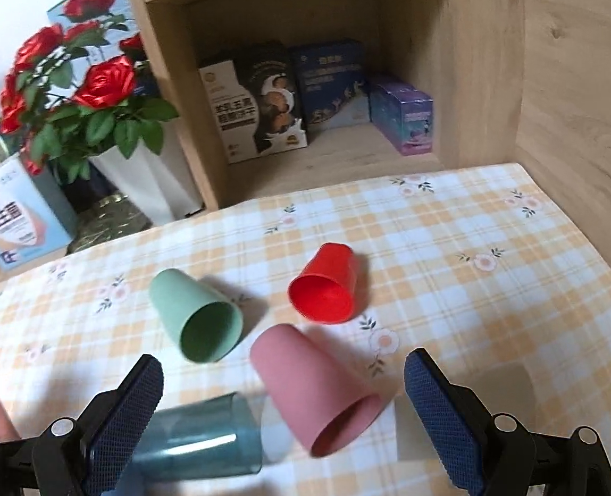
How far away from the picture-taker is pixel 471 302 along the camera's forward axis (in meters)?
0.32

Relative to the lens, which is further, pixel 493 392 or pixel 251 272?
pixel 251 272

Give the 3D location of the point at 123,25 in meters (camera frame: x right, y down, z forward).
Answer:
(-0.273, -0.358, 0.366)

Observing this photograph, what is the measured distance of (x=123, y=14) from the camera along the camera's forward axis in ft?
1.03

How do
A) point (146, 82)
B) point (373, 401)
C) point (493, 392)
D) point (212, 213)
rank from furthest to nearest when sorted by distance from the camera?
point (212, 213)
point (146, 82)
point (373, 401)
point (493, 392)

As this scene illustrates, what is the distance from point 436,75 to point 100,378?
0.68 meters

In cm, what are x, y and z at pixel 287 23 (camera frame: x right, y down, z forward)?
(-3.0, -50.8, 61.3)

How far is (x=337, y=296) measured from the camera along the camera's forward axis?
339 mm

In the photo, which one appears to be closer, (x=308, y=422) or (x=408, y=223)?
(x=308, y=422)

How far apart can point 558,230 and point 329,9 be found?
0.64m

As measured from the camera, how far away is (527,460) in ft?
0.17

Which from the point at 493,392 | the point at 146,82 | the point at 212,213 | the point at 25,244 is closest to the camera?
the point at 493,392

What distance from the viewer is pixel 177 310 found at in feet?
0.94

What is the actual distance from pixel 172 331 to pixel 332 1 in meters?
0.73

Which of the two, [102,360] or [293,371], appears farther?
[102,360]

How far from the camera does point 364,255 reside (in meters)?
0.40

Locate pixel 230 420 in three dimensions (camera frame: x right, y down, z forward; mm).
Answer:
(-52, 121, 204)

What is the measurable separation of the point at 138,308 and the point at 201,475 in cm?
24.9

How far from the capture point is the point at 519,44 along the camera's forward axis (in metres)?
0.37

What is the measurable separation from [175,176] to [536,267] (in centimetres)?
53.4

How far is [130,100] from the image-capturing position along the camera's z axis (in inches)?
13.69

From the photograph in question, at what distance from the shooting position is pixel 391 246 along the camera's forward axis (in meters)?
0.40

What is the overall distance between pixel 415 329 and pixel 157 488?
11.51 inches
